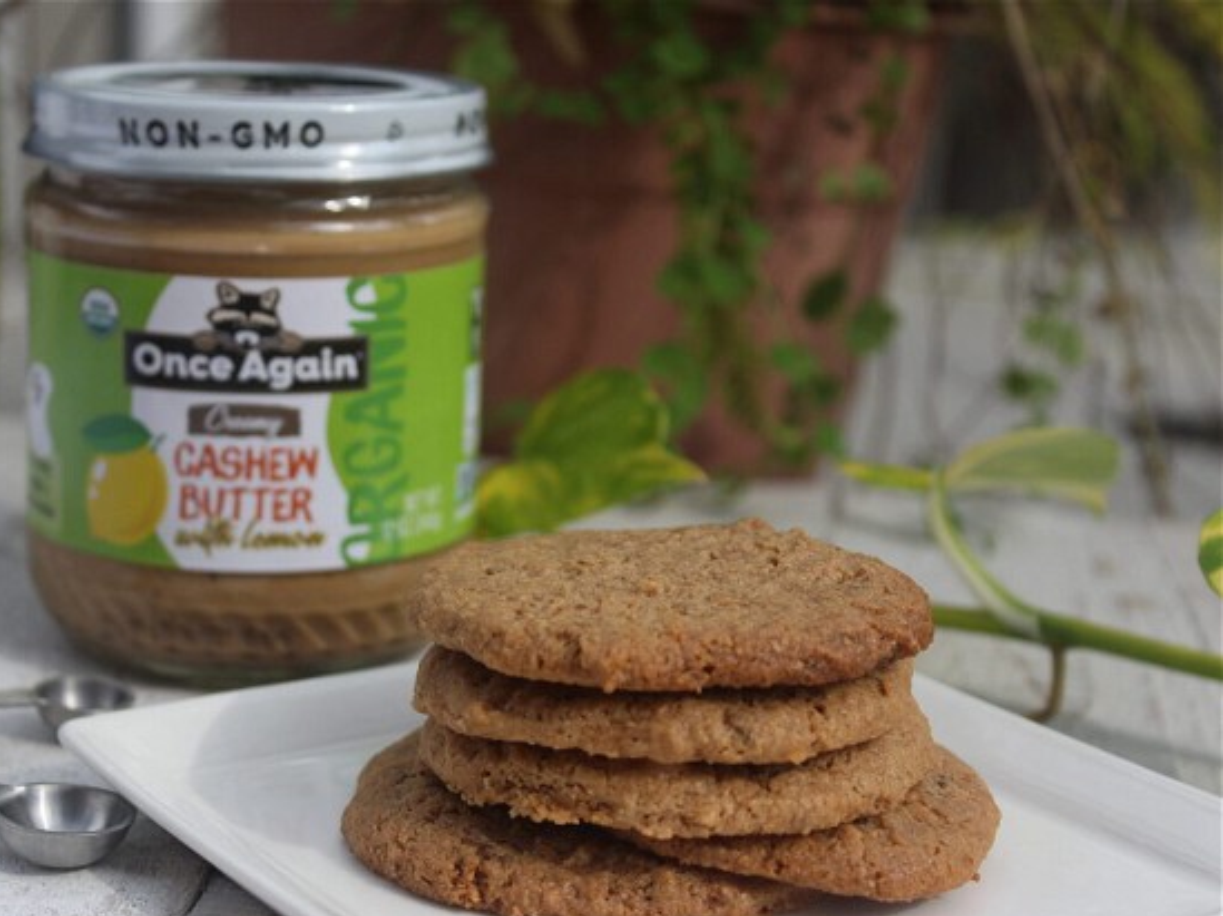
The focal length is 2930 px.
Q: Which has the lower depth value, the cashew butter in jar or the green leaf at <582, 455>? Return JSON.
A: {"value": "cashew butter in jar"}
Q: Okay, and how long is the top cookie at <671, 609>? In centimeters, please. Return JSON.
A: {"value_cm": 7.5}
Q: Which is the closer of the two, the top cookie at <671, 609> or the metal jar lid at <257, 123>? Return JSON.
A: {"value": "top cookie"}
